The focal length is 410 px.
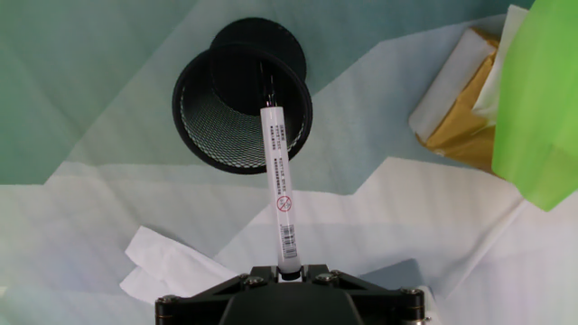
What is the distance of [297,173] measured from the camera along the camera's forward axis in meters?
0.397

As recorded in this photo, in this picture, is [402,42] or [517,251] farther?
[517,251]

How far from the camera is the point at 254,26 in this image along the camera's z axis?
1.016ft

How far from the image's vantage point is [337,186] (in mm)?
404

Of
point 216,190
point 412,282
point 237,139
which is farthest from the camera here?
point 412,282

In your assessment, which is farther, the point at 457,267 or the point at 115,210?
the point at 457,267

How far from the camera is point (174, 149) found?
0.384 metres

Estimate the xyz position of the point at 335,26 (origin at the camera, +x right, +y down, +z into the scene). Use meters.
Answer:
(0.034, -0.113, 0.326)

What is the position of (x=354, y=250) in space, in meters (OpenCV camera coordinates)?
(0.068, 0.090, 0.447)

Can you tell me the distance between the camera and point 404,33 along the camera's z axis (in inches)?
12.93

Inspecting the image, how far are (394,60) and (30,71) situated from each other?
1.008 ft

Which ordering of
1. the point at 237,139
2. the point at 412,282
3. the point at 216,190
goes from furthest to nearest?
the point at 412,282
the point at 216,190
the point at 237,139

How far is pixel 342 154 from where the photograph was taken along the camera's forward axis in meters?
0.386

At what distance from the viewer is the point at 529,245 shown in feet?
1.447

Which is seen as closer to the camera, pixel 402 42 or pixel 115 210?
pixel 402 42

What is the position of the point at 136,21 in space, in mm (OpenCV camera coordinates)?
(-124, -117, 326)

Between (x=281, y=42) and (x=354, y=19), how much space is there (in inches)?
2.50

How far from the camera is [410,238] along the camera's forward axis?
43.8 centimetres

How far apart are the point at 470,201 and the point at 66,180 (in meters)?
0.403

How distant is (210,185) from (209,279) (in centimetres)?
12.6

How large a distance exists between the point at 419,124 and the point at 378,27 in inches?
3.37

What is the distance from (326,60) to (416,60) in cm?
7.5

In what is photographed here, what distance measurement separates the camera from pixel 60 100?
36.0 centimetres
